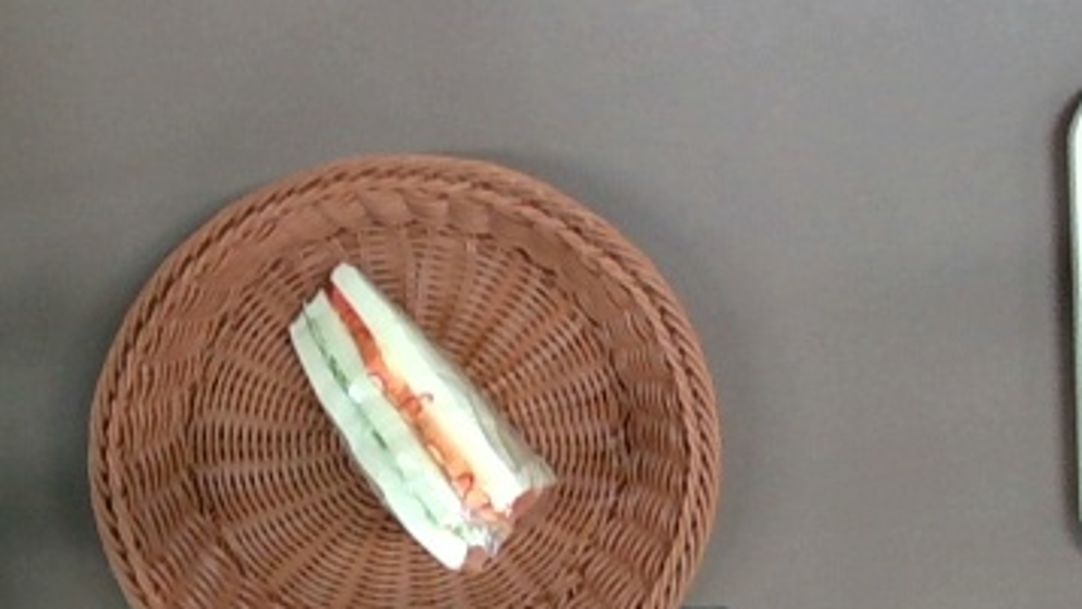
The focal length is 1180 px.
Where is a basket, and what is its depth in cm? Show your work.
Position in the image: (259, 559)
Edge pixels: (92, 455), (719, 455)
Span in pixels = 719 - 92 = 627 px
Physical span: about 29.2 cm
Distance = focal length * physical span / span in pixels = 1180 * 29.2 / 627 = 55.0 cm
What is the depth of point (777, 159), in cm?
59.0
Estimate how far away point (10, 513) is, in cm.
59.8
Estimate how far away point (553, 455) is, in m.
0.59
